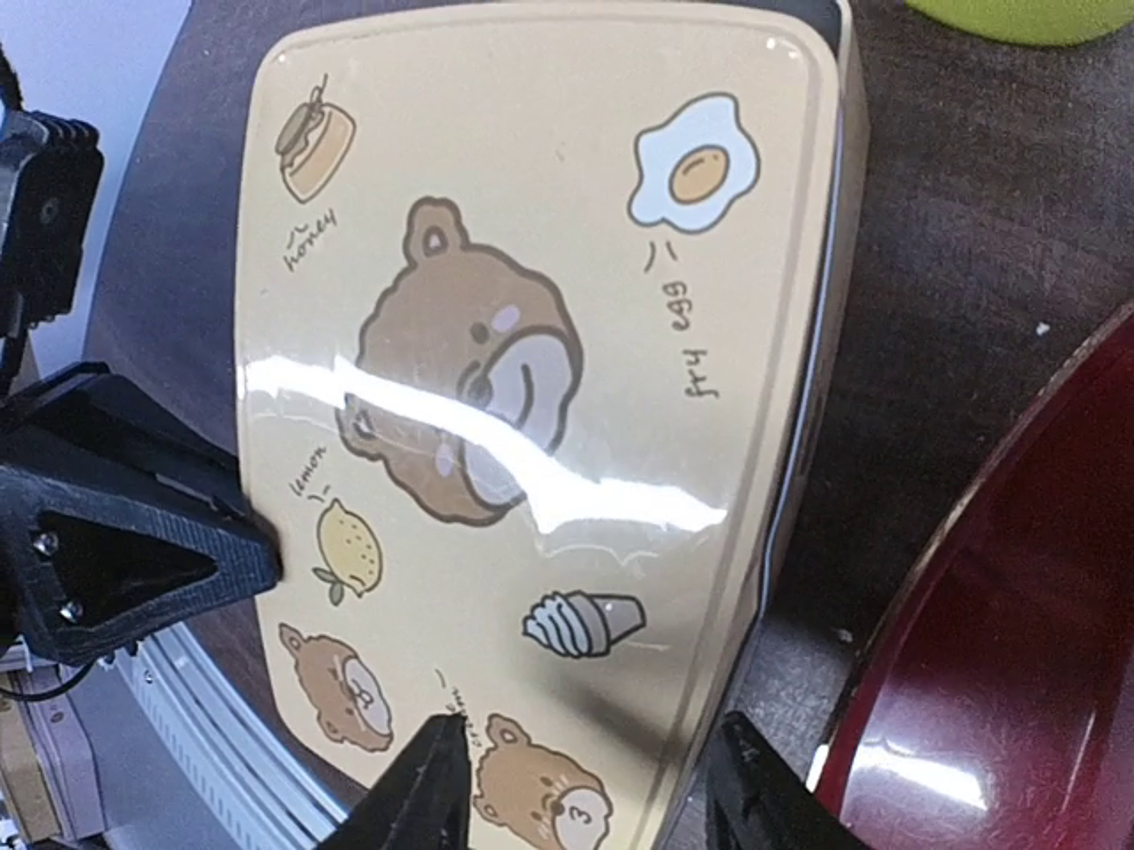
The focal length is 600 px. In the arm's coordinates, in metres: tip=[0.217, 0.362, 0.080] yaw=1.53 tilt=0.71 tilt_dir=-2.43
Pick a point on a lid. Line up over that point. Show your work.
Lid: at (525, 309)
Going straight down, the gripper lands at: (611, 723)
Error right in the picture ≈ -0.004 m
Error up in the picture ≈ 0.072 m
Picture right, in the arm's axes = (cos(yaw), sin(yaw)) = (cos(1.53), sin(1.53)) = (0.041, 0.999)
Picture up, in the arm's axes = (-sin(yaw), cos(yaw)) = (-0.999, 0.041)
Move = error right × picture right + error up × picture up = -0.004 × (0.041, 0.999) + 0.072 × (-0.999, 0.041) = (-0.072, -0.001) m
New position = tip + move = (0.217, 0.362) + (-0.072, -0.001) = (0.145, 0.361) m
Length of the move = √((-0.072)² + (-0.001)²) = 0.072 m
Lined up before moving (within 0.02 m)? 0.072 ≥ 0.02, so no
